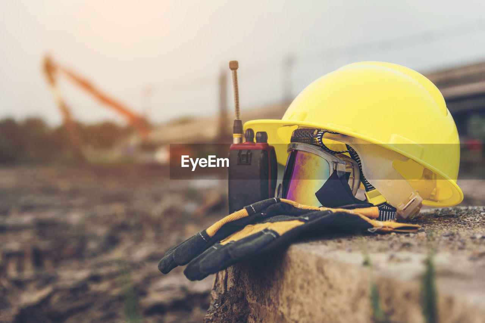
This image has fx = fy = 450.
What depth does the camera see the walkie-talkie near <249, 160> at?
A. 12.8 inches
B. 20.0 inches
B. 20.0 inches
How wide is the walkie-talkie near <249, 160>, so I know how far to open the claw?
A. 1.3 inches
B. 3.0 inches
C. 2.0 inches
C. 2.0 inches
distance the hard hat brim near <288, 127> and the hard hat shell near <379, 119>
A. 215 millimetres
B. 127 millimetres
B. 127 millimetres
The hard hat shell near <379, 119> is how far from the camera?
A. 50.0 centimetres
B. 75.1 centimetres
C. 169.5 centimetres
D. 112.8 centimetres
A. 50.0 centimetres
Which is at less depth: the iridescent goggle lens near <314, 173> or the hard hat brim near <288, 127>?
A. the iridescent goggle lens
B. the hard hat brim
A. the iridescent goggle lens
